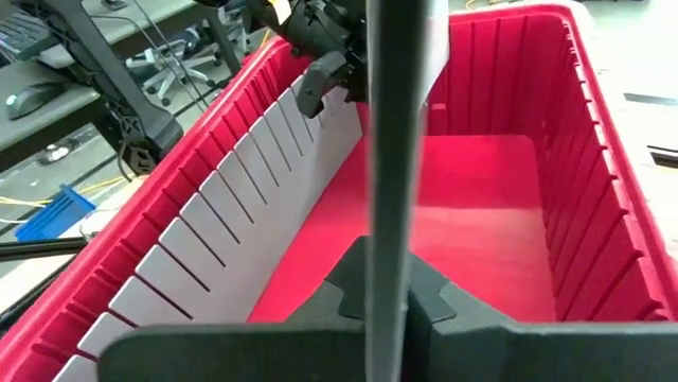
Who's closer to the camera, pixel (515, 192) or pixel (581, 32)? Reply in plain English.
Looks like pixel (581, 32).
Say the depth of pixel (272, 274). Reply in plain English.
Pixel (272, 274) sits about 43.6 cm away.
If I'm looking through this camera, how far away is pixel (204, 177)? Reply in plain English.
I'd say 35.7 cm.
How much distance separates the camera from pixel (97, 120)? Reply in plain English.
It's roughly 81.9 cm from the lens.
Depth reading at pixel (291, 193)? Reply in plain English.
Its depth is about 46.0 cm.
